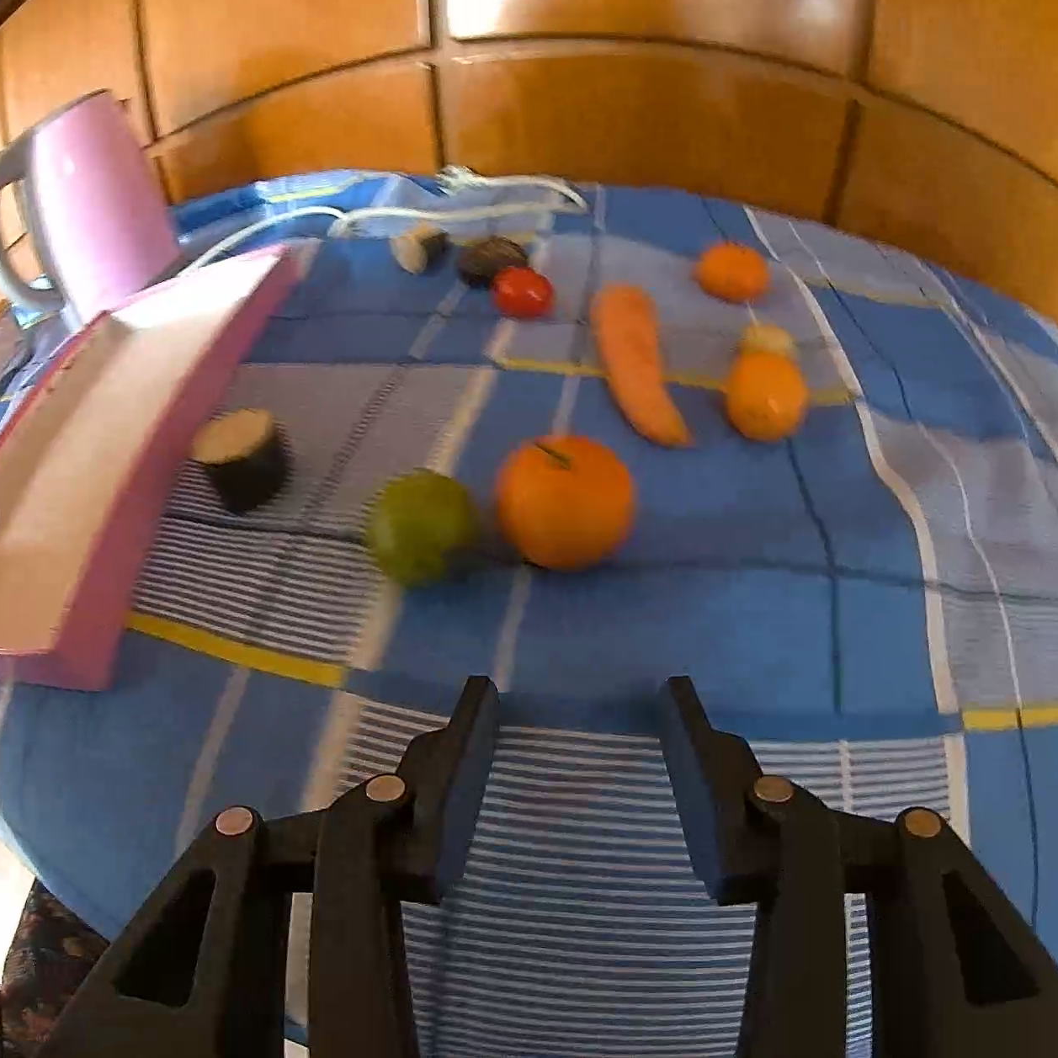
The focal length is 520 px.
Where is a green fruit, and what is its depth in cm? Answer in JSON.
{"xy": [422, 520], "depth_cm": 13.3}
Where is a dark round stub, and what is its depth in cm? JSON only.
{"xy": [487, 257], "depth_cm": 26.2}
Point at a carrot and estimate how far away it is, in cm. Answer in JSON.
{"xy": [623, 311], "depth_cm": 21.2}
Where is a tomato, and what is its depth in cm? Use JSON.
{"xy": [525, 292], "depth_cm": 23.8}
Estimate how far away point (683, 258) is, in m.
0.297
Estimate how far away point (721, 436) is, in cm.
19.5
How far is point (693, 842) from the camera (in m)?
0.079
